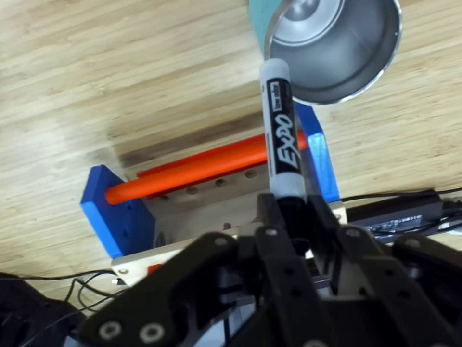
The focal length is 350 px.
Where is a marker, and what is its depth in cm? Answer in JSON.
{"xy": [286, 181], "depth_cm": 16.3}
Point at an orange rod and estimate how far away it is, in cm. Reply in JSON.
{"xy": [241, 154], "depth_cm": 35.3}
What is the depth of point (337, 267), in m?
0.128
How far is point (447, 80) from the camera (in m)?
0.391
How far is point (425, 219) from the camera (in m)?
0.523
